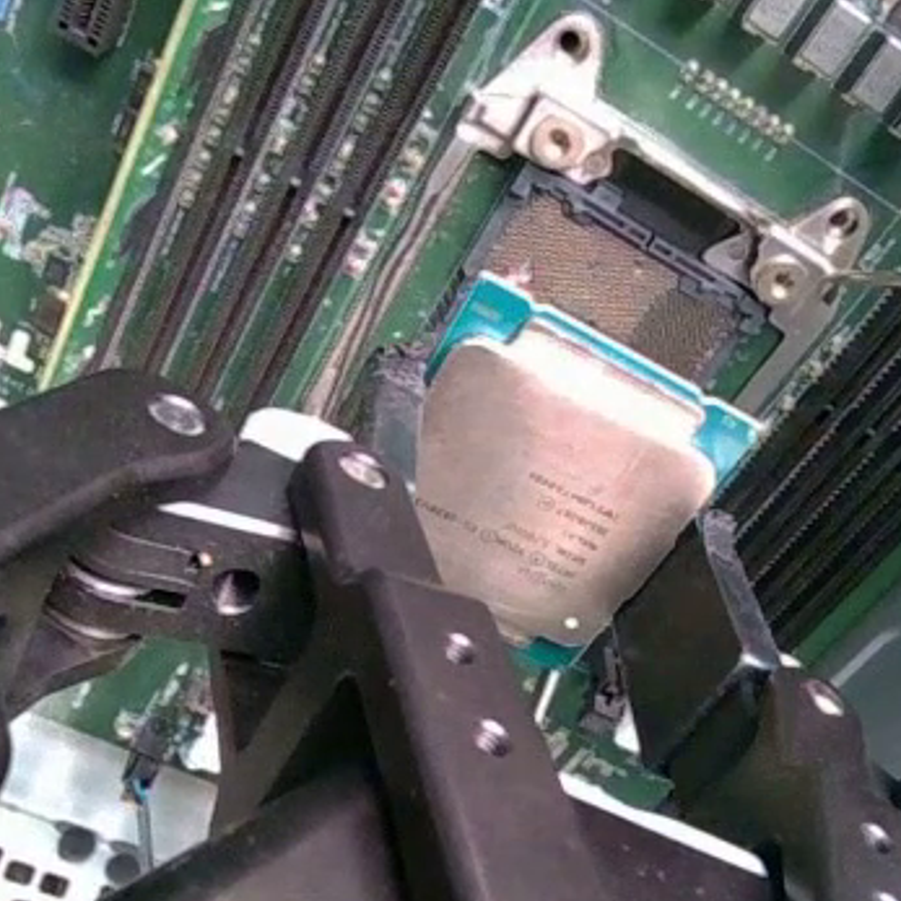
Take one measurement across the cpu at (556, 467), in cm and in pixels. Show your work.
Real size ≈ 4.4 cm
Opposite edges: (429, 364), (663, 554)
Size in the image = √((663 - 429)² + (554 - 364)²) = 301 px
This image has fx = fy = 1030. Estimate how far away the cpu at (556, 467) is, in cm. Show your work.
Distance = focal length · real size / size in the image = 1030 · 4.4 / 301 = 15.1 cm
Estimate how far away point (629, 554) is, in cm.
15.1
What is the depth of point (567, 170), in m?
0.172
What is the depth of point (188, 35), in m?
0.137
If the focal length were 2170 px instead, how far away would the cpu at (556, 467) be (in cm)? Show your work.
Distance = focal length · real size / size in the image = 2170 · 4.4 / 301 = 31.7 cm
